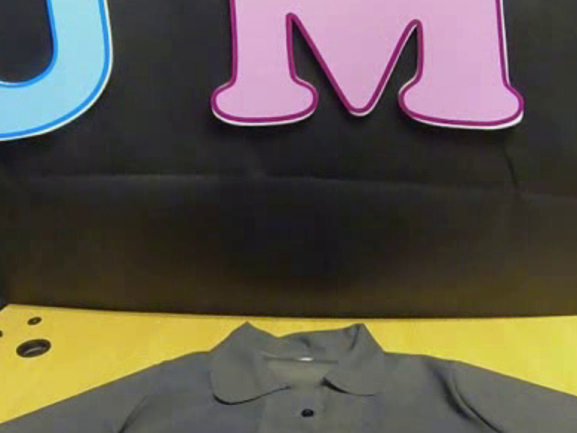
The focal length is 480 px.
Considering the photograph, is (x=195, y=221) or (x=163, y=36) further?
(x=195, y=221)

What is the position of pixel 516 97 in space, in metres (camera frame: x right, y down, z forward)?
(0.269, -0.161, 0.492)

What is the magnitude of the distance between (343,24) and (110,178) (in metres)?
0.35

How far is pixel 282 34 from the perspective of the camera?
0.48 metres

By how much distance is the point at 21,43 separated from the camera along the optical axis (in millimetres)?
477

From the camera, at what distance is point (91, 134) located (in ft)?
1.76

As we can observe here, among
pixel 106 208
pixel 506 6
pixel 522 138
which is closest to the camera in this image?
pixel 506 6

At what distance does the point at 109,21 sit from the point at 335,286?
0.48 m

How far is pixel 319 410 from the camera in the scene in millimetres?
482

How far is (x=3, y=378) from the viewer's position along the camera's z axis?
506mm

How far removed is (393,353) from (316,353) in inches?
4.02

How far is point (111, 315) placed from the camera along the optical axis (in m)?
0.69

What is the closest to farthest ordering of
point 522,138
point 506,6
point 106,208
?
point 506,6 → point 522,138 → point 106,208

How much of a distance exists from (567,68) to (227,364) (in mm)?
594

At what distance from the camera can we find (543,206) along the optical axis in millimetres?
555

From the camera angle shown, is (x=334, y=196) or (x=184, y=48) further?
(x=334, y=196)

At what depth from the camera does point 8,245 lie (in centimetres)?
62.4

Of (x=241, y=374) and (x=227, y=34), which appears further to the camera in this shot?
(x=241, y=374)

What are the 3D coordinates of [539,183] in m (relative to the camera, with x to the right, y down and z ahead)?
(0.318, -0.056, 0.540)

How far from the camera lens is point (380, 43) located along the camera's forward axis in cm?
47.9

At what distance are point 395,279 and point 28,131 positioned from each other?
526 millimetres

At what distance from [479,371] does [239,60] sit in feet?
1.61

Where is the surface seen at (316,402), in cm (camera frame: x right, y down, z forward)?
(3.8, 23.3, 49.4)
